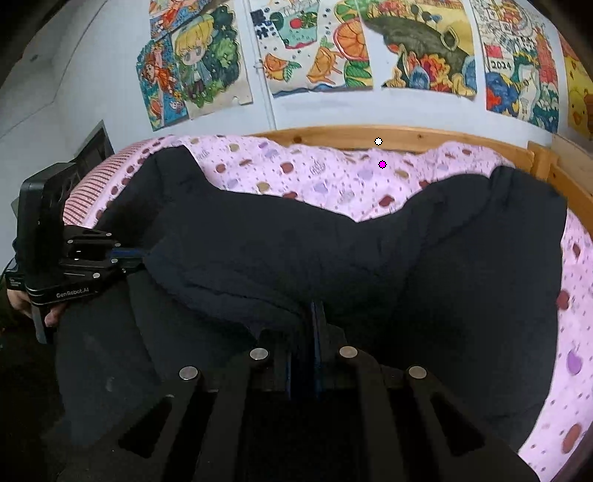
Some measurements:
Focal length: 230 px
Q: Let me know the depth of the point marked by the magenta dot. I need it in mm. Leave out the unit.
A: 271
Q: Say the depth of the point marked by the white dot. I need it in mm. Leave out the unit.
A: 425
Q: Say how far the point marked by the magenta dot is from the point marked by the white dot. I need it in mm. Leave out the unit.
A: 204
